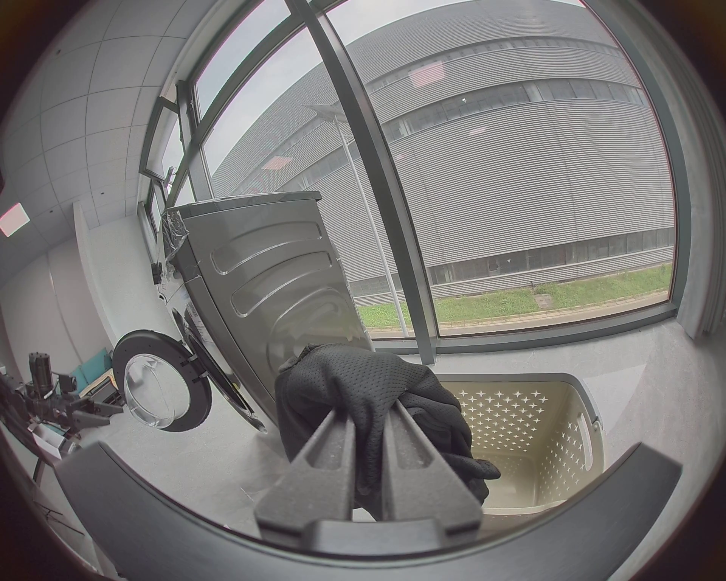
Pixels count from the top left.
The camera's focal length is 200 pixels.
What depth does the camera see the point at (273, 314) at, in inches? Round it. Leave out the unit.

14

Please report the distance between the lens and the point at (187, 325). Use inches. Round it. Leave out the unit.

16

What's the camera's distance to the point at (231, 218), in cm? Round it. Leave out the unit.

31

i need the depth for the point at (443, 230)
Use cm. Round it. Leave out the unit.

75

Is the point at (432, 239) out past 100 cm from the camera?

no

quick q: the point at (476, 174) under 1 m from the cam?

yes

